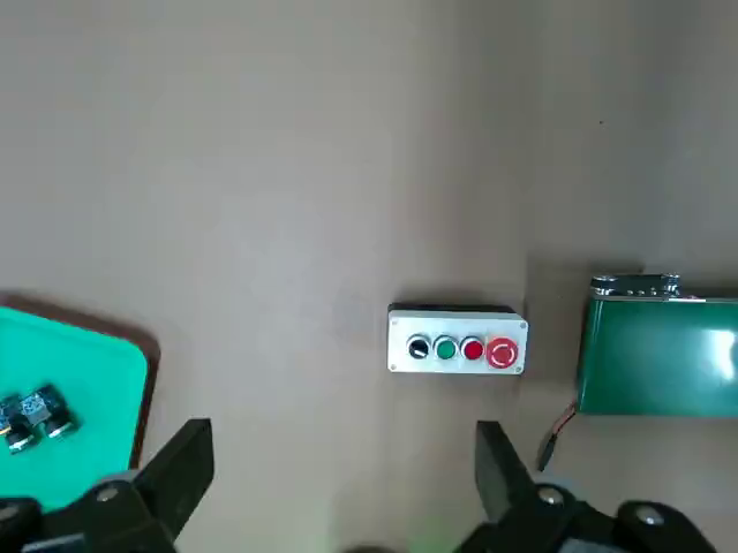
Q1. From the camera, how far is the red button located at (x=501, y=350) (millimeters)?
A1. about 536 millimeters

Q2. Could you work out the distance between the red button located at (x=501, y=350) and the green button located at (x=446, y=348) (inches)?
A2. about 2.5 inches

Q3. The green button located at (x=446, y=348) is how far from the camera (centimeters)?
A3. about 54.4 centimeters

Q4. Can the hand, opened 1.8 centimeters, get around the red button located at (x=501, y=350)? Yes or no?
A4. no

